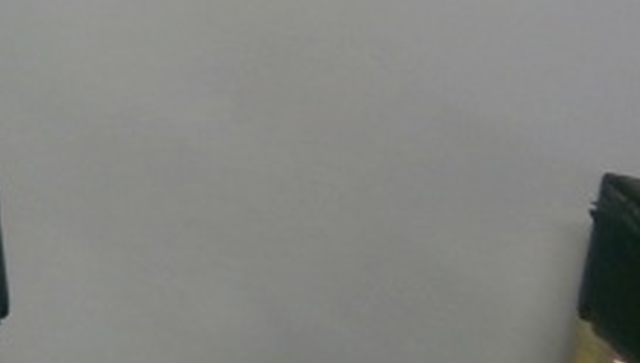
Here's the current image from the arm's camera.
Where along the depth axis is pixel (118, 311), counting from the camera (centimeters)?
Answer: 17.2 cm
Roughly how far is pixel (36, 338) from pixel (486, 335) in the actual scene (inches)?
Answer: 4.8 in
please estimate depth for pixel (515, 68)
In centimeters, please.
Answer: 21.0 cm
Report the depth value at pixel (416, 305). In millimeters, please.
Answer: 176 mm
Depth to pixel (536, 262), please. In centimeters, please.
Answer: 18.3 cm
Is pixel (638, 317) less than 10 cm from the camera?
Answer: Yes
